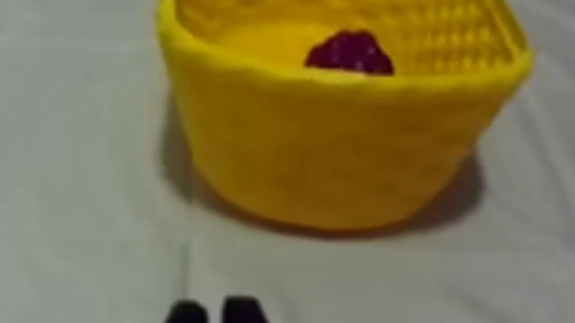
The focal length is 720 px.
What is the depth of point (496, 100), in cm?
30.8
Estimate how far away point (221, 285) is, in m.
0.337
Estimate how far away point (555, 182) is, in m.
0.407
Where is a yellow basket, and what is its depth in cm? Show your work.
Location: (327, 147)
Edges: (158, 18), (502, 104)
Span in the image = √((502 - 158)² + (104 - 18)²) = 355 px
Real span ≈ 15.9 cm
Depth = focal length × real span / span in the image = 720 × 15.9 / 355 = 32.2 cm
